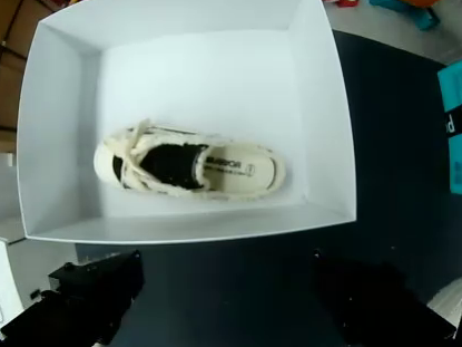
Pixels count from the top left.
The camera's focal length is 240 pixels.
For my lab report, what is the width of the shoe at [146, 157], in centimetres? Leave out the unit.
7.2
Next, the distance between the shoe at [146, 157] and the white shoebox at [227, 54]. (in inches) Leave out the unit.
8.1
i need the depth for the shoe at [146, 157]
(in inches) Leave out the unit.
11.2
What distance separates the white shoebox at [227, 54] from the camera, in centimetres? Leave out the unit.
34.0
